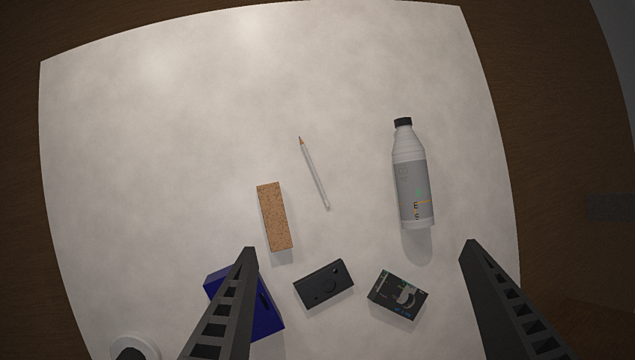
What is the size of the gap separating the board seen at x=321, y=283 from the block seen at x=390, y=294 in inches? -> 1.5
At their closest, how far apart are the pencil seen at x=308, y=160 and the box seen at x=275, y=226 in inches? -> 2.1
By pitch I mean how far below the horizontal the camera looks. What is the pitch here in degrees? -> 77
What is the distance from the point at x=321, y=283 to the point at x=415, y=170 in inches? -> 8.8
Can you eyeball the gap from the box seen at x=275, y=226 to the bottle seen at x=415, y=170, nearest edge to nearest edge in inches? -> 7.0
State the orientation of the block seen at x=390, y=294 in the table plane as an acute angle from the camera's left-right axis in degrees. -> 31
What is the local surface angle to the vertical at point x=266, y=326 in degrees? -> 90
